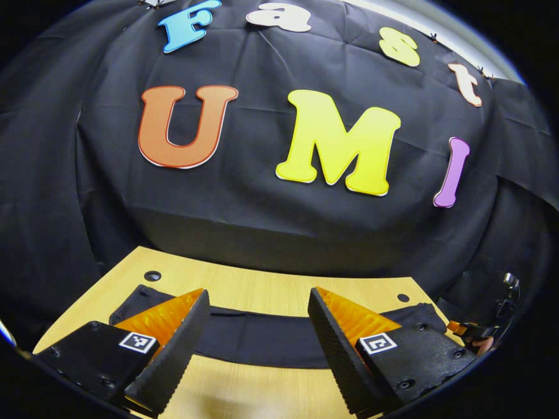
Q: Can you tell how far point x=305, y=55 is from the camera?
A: 44.0 centimetres
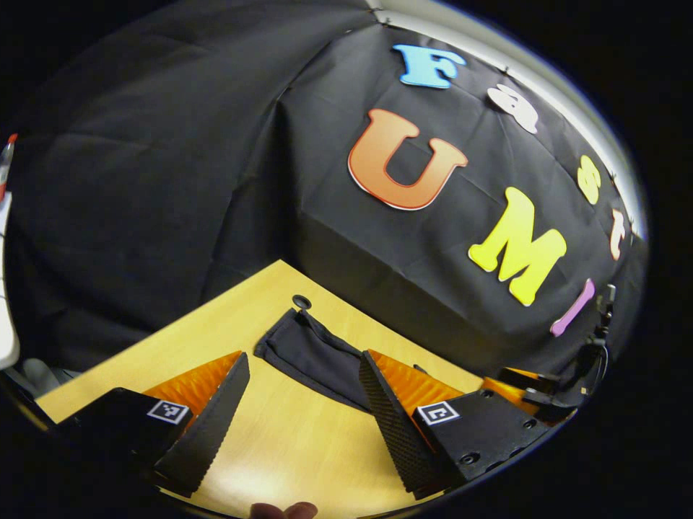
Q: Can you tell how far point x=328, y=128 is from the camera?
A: 55.9 centimetres
